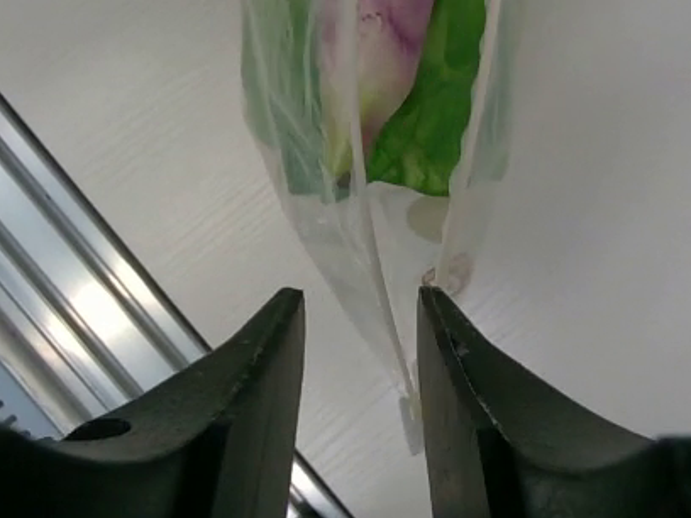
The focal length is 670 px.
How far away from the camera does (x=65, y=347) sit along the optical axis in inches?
14.79

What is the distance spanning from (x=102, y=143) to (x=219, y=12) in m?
0.096

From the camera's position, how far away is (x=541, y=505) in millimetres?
50

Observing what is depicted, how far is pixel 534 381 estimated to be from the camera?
97 mm

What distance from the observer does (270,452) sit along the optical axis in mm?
107

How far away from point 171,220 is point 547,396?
1.006 feet

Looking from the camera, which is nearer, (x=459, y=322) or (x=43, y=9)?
(x=459, y=322)

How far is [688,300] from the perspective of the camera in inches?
14.65

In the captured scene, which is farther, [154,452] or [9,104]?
[9,104]

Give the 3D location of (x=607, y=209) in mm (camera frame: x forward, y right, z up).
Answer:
(367, 148, 28)

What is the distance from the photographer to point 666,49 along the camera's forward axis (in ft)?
1.174

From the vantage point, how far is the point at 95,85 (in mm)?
362

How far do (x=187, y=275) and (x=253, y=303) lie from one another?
0.130 feet

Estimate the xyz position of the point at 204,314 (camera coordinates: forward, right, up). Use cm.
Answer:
(37.4, -7.8, -3.0)

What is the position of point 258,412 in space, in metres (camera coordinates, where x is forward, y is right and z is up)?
(0.094, -0.012, -0.021)

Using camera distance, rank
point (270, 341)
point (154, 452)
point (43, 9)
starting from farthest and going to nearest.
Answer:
1. point (43, 9)
2. point (270, 341)
3. point (154, 452)

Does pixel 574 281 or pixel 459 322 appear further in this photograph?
pixel 574 281

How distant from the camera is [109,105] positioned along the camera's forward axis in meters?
0.363

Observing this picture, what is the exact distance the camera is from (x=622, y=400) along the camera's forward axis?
0.378 m

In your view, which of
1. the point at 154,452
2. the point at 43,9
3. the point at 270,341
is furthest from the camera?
the point at 43,9

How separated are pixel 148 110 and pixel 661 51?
0.289 m

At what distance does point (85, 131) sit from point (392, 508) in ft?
0.889

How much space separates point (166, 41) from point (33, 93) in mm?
78
